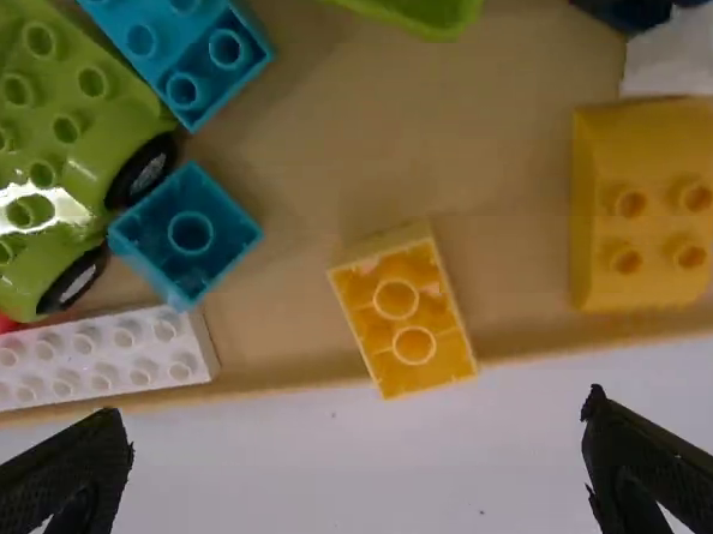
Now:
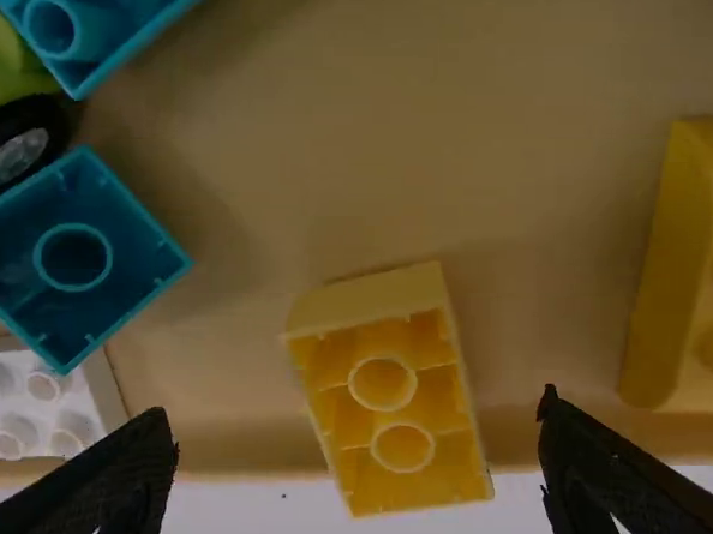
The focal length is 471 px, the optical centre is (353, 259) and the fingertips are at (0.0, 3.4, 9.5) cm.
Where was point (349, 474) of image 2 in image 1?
[379, 366]
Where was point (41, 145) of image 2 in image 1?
[160, 165]
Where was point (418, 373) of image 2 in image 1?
[419, 291]
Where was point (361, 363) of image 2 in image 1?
[381, 285]
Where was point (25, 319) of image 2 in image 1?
[166, 271]
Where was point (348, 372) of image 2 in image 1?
[373, 293]
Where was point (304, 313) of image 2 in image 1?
[340, 257]
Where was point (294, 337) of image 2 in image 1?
[336, 271]
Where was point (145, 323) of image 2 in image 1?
[228, 283]
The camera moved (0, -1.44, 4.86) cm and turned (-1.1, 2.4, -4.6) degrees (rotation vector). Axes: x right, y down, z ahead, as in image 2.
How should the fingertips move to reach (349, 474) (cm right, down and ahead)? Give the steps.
Same point in image 1: (379, 366)
Lens distortion: small
With the camera's turn undone = (379, 366) rotated by (1.1, -2.4, 4.6) degrees = (351, 357)
Disparity in y = 357 - 474 = -117 px
Pixels from centre = 357 - 259 = 98 px
Depth = (focal length × move down - pixels from centre × move ahead) / disparity = (471 × (-1.44) - 98 × 4.86) / (-117) = (-678.24 - 476.28) / (-117) = -1154.52 / (-117) = 9.9 cm
Right of the camera = (x - centre x) × depth / focal length = (349 - 353) × 9.9 / 471 = -0.1 cm
Down from the camera = (y - centre y) × depth / focal length = (474 - 259) × 9.9 / 471 = 4.5 cm
Offset = (right, down, depth) - fingertips = (-0.1, 4.5, 9.9) - (0.0, 3.4, 9.5) = (-0.1, 1.1, 0.4) cm
Would the fingertips close on that exact spot? maybe
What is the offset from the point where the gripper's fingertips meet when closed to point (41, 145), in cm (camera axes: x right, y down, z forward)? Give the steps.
Same point in image 1: (160, 165)
Lens distortion: small
With the camera's turn undone = (160, 165) rotated by (1.1, -2.4, 4.6) degrees = (144, 137)
Disparity in x = 144 - 41 = 103 px
Pixels from centre = 144 - 353 = -209 px
Depth = (focal length × move right - pixels from centre × move ahead) / disparity = (471 × 0 - (-209) × 4.86) / 103 = (0 - (-1015.74)) / 103 = 1015.74 / 103 = 9.9 cm
Right of the camera = (x - centre x) × depth / focal length = (41 - 353) × 9.9 / 471 = -6.6 cm
Down from the camera = (y - centre y) × depth / focal length = (145 - 259) × 9.9 / 471 = -2.4 cm
Offset = (right, down, depth) - fingertips = (-6.6, -2.4, 9.9) - (0.0, 3.4, 9.5) = (-6.6, -5.8, 0.4) cm
Would the fingertips close on that exact spot? no
